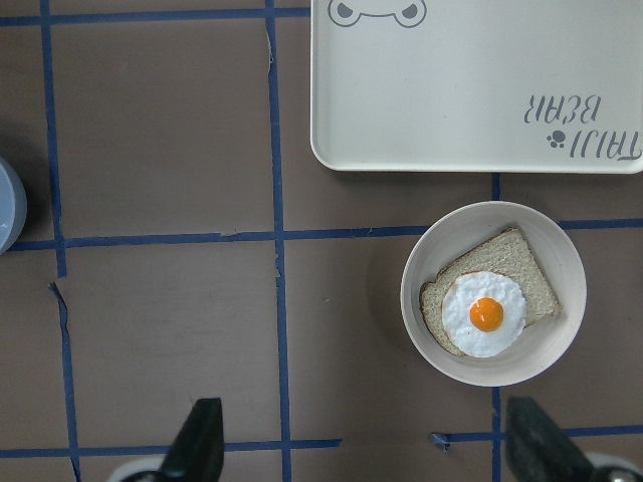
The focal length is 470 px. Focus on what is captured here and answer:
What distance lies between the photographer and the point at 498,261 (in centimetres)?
49.7

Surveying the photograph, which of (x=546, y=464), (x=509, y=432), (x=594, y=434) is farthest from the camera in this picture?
(x=594, y=434)

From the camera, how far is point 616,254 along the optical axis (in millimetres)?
518

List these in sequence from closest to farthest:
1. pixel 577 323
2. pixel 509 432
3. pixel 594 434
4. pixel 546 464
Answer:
pixel 546 464 < pixel 509 432 < pixel 577 323 < pixel 594 434

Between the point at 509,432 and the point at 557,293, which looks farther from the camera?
the point at 557,293

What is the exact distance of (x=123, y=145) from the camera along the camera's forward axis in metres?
0.501

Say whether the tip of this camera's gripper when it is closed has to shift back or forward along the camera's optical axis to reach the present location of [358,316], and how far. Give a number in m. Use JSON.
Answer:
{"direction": "forward", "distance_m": 0.357}

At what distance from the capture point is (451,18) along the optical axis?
0.496 metres

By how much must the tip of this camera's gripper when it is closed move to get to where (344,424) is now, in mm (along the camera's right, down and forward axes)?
(10, 147, 364)

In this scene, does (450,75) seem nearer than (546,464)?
No

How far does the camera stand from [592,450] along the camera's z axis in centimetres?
53.1

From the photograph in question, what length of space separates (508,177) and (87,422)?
54.0cm

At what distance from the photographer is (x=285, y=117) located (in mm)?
502

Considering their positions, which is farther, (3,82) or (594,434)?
(594,434)

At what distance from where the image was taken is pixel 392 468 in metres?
0.528

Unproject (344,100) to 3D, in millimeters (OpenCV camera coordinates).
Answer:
(21, -152, 499)

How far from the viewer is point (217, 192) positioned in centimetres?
50.6

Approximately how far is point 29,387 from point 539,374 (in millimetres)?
570

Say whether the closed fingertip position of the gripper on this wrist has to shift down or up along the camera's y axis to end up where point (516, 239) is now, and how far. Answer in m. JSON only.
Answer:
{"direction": "up", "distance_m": 0.061}

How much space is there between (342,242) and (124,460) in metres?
0.347

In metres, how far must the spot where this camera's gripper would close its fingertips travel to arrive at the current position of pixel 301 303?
0.357

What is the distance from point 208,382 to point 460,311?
0.286 meters

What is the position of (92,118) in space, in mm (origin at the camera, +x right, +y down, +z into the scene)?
(-248, -133, 499)

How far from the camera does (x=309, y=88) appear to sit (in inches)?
19.68

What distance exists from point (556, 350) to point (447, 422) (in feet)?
0.466

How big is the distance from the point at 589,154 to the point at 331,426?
1.360 ft

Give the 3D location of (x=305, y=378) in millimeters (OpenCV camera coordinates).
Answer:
(-21, 151, 520)
